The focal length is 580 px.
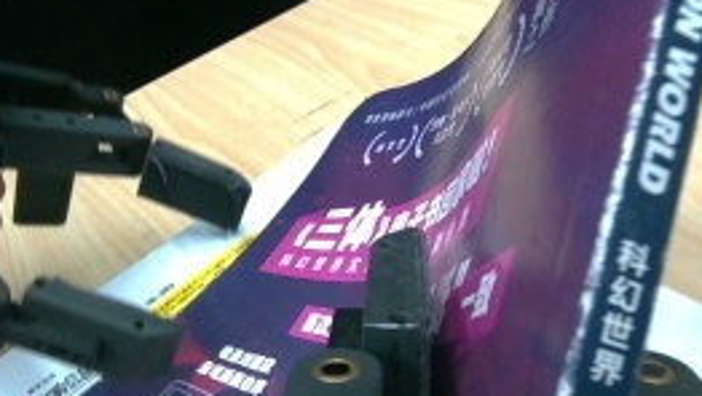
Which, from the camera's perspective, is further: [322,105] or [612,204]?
[322,105]

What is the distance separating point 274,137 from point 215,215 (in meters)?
0.106

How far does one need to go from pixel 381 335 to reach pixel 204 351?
12.6 centimetres

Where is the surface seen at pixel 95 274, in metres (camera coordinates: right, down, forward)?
(-0.118, 0.036, 0.278)

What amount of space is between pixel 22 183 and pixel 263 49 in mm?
242

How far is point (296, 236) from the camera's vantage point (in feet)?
0.649

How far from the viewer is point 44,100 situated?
0.726 feet

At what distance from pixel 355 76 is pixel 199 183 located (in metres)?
0.163

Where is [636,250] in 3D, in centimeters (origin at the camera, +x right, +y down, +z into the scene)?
(2.5, 0.5, 4.9)

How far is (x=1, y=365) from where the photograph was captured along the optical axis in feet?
0.701

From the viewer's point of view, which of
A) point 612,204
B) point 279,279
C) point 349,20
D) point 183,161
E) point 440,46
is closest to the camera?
point 612,204

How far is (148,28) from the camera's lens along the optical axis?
133.7 cm

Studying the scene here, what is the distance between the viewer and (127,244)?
0.289 metres

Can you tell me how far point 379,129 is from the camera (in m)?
0.203

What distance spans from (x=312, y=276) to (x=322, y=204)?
0.032 meters

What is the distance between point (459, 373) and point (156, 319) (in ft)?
0.362

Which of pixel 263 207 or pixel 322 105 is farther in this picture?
pixel 322 105

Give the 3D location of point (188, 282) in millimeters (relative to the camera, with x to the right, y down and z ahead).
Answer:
(-61, 32, 225)

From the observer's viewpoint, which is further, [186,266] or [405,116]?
[186,266]

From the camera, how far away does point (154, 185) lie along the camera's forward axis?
232mm

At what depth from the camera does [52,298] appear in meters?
0.154

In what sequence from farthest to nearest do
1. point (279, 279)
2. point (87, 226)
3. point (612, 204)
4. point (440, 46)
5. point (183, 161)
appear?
point (440, 46) > point (87, 226) > point (183, 161) > point (279, 279) > point (612, 204)

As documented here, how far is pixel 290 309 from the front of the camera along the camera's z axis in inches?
6.83
